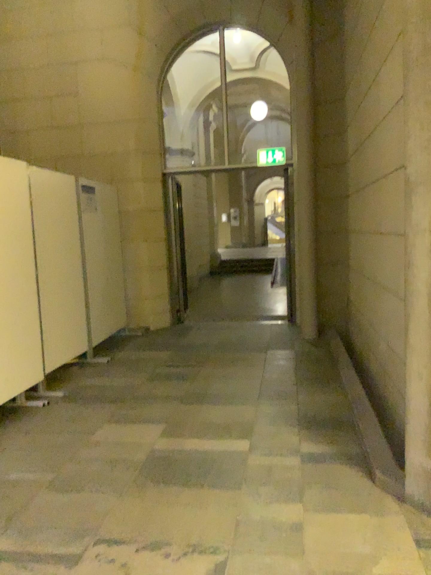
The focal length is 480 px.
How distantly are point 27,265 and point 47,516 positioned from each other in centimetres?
213

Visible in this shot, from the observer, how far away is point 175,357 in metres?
4.97

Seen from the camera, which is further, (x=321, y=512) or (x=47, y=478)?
(x=47, y=478)

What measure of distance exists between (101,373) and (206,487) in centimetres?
234

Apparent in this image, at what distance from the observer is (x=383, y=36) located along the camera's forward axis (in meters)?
3.15

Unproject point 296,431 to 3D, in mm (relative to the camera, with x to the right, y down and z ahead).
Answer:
(526, 965, 3080)

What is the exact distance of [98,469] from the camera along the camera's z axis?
106 inches

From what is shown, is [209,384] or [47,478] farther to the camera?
[209,384]

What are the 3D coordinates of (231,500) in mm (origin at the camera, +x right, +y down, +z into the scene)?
(81, 1066, 2326)

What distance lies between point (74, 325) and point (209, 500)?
2919 mm

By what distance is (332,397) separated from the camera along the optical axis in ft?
12.1

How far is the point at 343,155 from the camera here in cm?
486

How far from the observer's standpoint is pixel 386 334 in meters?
3.12

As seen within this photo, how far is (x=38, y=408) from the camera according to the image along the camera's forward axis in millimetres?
3682

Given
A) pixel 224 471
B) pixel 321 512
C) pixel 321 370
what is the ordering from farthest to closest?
pixel 321 370 → pixel 224 471 → pixel 321 512

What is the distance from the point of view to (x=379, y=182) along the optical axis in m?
3.29

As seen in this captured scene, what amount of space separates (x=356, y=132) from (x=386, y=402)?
233cm

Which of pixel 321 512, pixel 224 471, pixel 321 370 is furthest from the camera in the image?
pixel 321 370

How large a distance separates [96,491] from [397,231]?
6.96 feet

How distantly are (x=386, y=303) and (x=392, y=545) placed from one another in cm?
156

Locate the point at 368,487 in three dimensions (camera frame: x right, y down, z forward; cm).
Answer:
(77, 103, 239)

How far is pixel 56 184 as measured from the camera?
14.8ft
